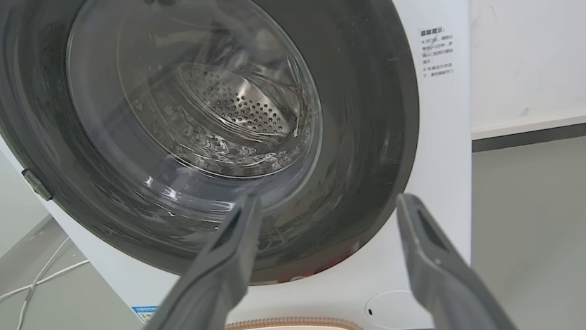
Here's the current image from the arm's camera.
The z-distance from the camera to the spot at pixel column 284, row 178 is 458 mm.
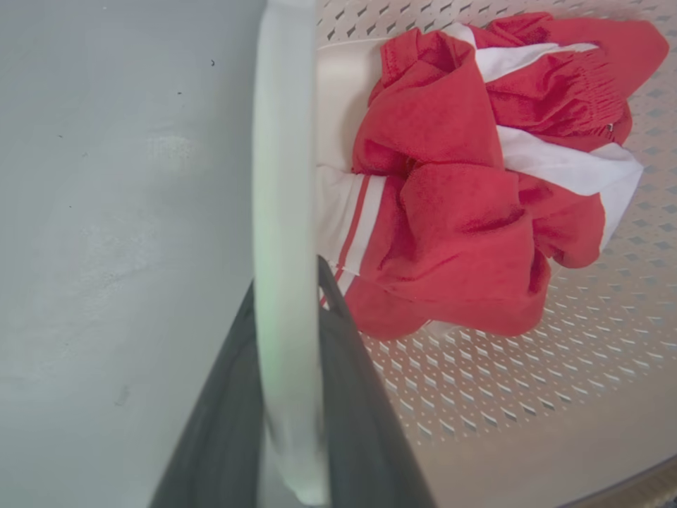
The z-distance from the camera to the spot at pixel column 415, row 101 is 210 mm.
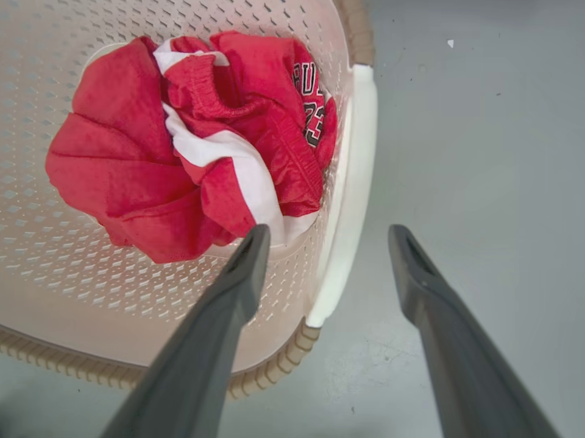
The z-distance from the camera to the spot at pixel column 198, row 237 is 285 mm.
